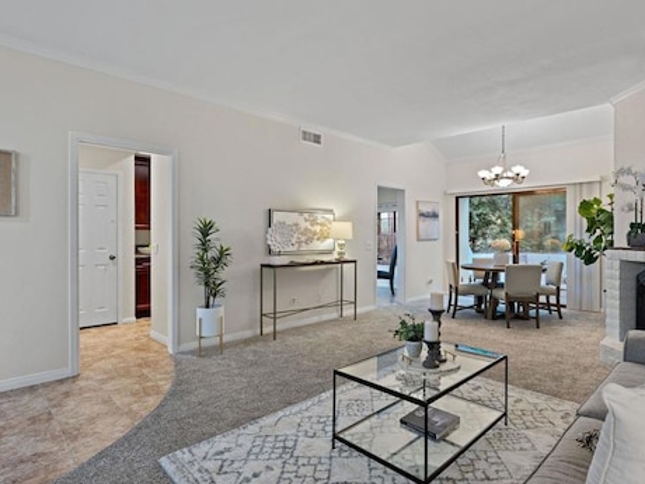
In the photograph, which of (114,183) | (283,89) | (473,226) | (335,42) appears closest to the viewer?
(335,42)

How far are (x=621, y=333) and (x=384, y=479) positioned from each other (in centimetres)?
302

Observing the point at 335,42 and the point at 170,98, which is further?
the point at 170,98

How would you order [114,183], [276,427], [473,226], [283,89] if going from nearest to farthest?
[276,427] < [283,89] < [114,183] < [473,226]

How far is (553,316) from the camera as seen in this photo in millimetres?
5559

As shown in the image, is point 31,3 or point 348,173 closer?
point 31,3

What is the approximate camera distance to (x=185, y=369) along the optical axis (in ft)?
12.2

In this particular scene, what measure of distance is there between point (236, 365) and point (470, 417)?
7.41ft

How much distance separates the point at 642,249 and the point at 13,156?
5.43 metres

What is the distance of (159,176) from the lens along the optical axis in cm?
466

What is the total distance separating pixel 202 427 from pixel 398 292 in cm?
500

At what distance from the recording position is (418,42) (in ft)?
9.97

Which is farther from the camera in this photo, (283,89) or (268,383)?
(283,89)

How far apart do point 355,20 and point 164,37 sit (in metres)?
1.50

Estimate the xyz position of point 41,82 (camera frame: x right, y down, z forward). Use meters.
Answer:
(-2.28, -1.31, 3.47)

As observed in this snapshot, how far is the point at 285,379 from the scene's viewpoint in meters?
3.38

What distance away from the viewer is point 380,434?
2217 millimetres

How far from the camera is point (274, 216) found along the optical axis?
4.99 metres

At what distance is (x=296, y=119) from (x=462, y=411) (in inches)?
158

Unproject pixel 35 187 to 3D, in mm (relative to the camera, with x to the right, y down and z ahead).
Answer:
(-2320, -446, 3459)

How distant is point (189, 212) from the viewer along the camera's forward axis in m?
4.35

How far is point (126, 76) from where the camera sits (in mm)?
3886

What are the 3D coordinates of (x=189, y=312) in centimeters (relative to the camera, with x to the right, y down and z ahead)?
(-140, 75, 437)
